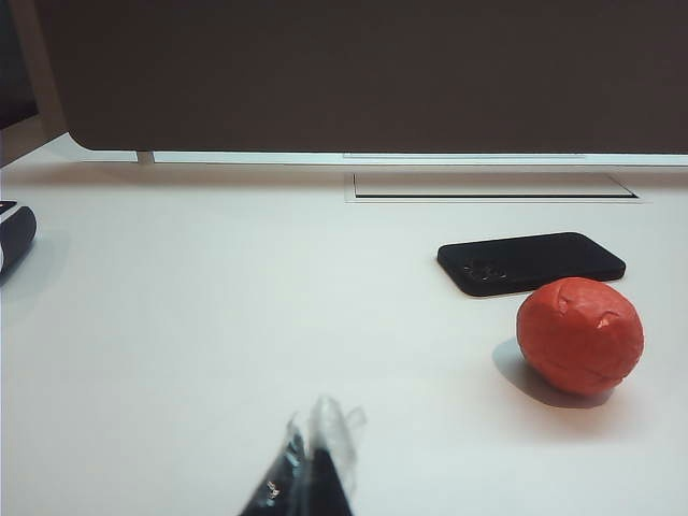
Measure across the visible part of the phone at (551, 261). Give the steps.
Actual span ≈ 17.0 cm
Opposite edges: (447, 272), (614, 255)
Span in the image = √((614 - 447)² + (272 - 255)²) = 168 px
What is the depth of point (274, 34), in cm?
63.7
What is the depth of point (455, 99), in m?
0.689
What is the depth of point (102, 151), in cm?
78.7
